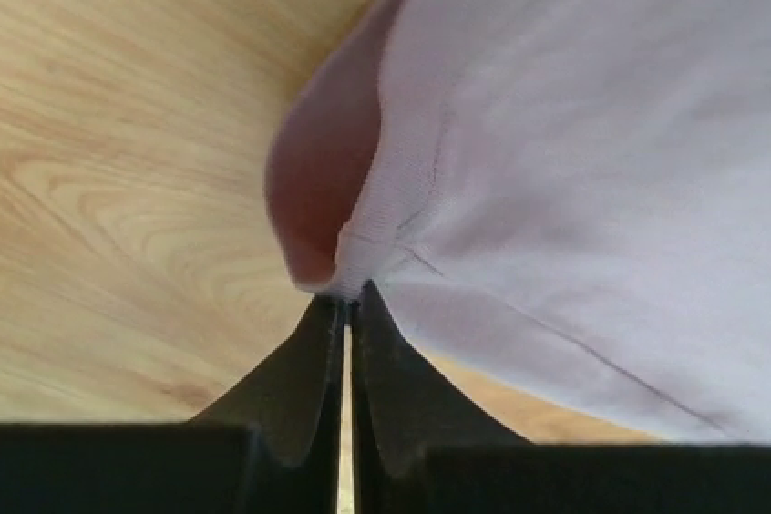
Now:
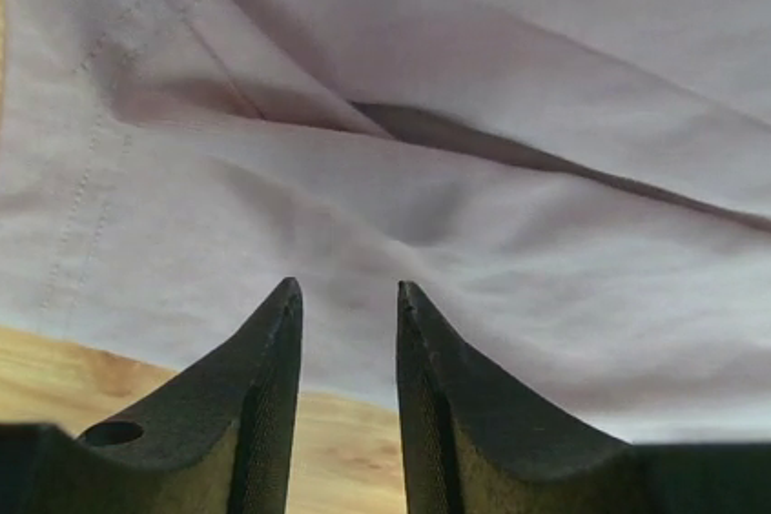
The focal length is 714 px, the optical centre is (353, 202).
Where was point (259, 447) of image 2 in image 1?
on the gripper
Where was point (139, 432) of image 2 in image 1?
on the gripper
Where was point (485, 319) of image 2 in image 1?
out of view
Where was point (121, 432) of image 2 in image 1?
on the gripper
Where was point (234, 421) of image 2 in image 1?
on the gripper
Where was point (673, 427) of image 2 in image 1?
out of view
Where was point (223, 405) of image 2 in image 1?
on the gripper
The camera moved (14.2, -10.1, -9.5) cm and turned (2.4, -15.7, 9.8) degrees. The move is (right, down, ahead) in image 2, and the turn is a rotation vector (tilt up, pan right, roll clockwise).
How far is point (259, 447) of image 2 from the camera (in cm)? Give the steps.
Match in image 1: it moves with the camera, so can't triangulate
Depth by eye ≈ 8.0 cm
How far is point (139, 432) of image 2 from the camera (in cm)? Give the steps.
Match in image 1: it moves with the camera, so can't triangulate
Depth by eye ≈ 7.3 cm
